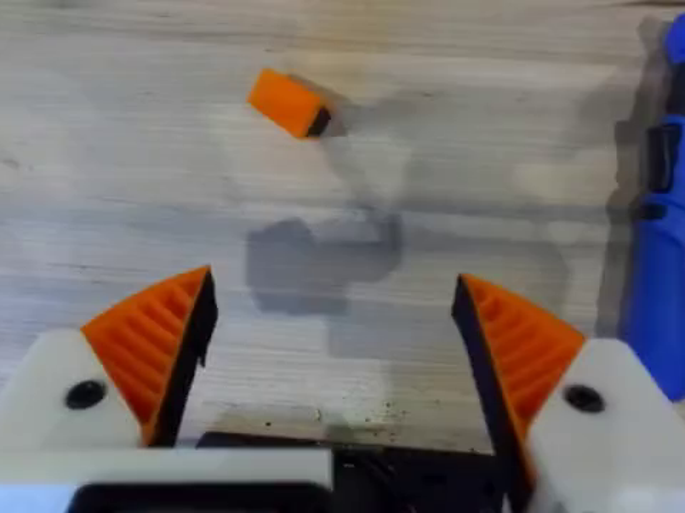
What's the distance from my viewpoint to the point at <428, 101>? 30 cm
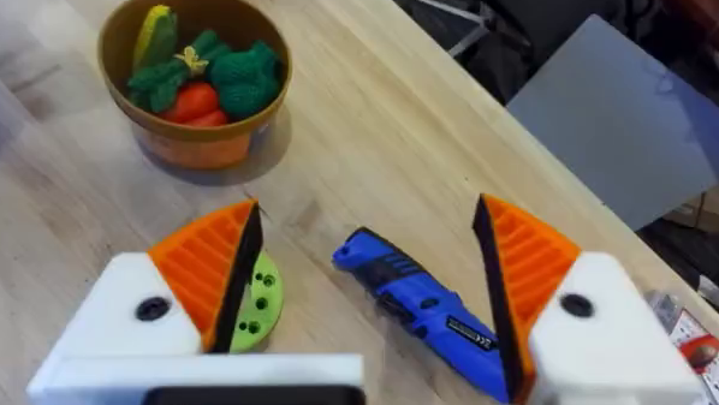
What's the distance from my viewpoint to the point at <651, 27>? 125 cm
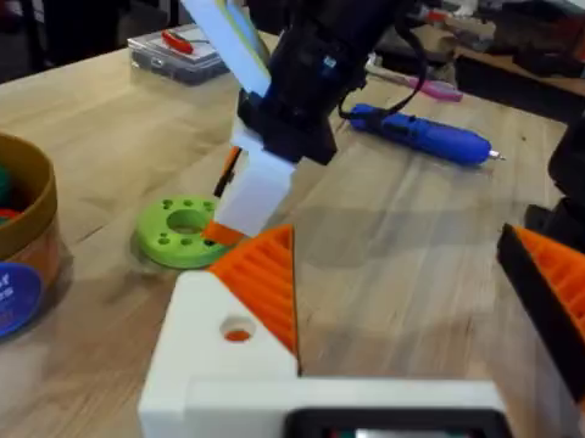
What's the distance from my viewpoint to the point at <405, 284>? 41 cm
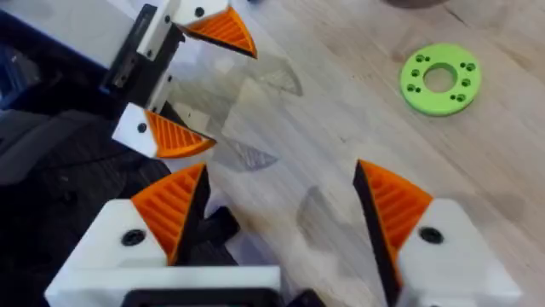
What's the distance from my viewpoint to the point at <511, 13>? 38 cm
